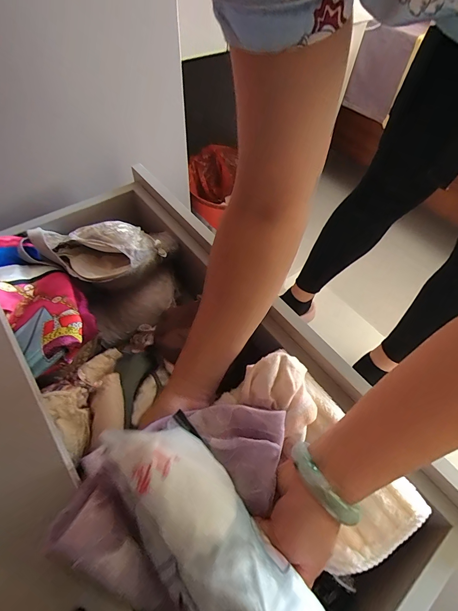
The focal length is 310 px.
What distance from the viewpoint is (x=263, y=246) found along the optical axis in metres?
0.33

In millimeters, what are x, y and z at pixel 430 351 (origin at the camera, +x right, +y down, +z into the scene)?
(167, 38, 261)

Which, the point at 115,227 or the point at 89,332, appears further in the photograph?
the point at 115,227

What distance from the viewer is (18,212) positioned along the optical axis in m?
0.58

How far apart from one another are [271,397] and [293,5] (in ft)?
1.02

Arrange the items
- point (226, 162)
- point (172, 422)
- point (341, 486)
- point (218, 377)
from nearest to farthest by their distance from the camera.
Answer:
point (341, 486)
point (172, 422)
point (218, 377)
point (226, 162)

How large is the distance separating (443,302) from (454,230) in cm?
70.3

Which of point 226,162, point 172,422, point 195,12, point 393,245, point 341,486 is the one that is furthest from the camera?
point 393,245

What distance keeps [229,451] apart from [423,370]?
186 millimetres

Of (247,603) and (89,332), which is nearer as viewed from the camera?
(247,603)

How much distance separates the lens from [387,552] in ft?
0.94

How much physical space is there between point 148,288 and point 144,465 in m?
0.32

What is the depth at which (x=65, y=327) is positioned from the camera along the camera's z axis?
372 millimetres

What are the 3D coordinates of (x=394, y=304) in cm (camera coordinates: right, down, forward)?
(58.5, -0.4, 110.8)

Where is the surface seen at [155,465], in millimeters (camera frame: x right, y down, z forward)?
(-53, 115, 227)

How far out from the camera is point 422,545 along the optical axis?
0.30 metres

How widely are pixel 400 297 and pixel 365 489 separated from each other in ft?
3.30

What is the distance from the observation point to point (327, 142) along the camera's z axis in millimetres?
292

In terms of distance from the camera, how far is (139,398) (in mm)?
399

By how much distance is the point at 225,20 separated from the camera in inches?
8.43

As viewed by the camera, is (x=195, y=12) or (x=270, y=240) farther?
(x=195, y=12)

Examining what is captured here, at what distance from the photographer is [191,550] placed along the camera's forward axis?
205 millimetres

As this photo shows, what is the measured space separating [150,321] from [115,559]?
1.077 ft
